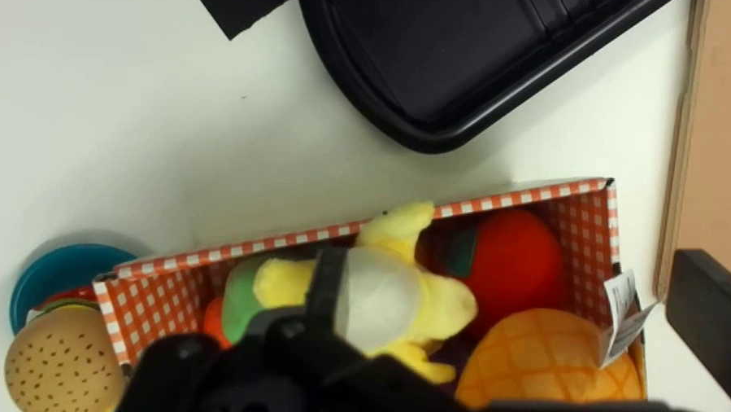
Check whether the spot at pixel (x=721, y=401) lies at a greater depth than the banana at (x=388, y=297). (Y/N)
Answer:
Y
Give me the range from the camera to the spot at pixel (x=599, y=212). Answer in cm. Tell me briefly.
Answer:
Its depth is about 32 cm.
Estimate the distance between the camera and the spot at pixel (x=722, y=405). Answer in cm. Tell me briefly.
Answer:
Depth: 47 cm.
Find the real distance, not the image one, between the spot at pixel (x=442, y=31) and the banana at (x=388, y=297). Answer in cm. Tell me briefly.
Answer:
Estimated: 19 cm.
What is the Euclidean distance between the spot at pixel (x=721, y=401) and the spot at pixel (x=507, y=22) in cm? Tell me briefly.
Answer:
Just about 35 cm.
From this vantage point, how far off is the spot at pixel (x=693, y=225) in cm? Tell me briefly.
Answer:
Looks like 41 cm.
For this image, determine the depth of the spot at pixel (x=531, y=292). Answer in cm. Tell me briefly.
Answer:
Around 33 cm.
